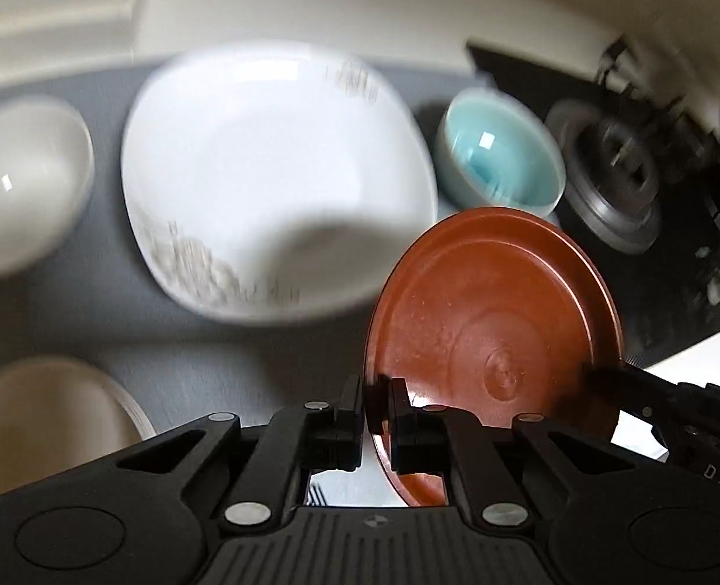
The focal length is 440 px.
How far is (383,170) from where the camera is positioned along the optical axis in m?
0.284

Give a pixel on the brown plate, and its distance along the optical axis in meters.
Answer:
[499, 326], 0.166 meters

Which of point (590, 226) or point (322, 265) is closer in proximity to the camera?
point (322, 265)

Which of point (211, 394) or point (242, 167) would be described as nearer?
point (211, 394)

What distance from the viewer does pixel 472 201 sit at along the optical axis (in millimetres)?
288

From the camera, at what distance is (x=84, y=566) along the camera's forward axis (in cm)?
4.3

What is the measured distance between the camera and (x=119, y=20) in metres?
0.277

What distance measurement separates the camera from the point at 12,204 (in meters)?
0.206

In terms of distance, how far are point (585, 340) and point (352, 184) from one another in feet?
0.586

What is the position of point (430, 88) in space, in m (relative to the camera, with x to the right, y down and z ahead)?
(0.062, -0.183, 0.358)

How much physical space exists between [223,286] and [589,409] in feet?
0.647

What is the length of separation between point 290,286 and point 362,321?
0.049 metres

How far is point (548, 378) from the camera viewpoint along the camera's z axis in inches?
6.70

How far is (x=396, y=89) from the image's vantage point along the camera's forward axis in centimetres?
34.2

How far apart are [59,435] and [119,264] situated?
0.338ft

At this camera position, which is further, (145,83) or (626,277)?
(626,277)

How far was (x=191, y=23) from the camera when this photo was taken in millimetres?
302

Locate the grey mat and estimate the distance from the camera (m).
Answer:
(265, 361), 0.238 m

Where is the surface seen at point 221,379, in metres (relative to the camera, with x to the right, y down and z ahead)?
(-0.075, 0.047, 0.226)
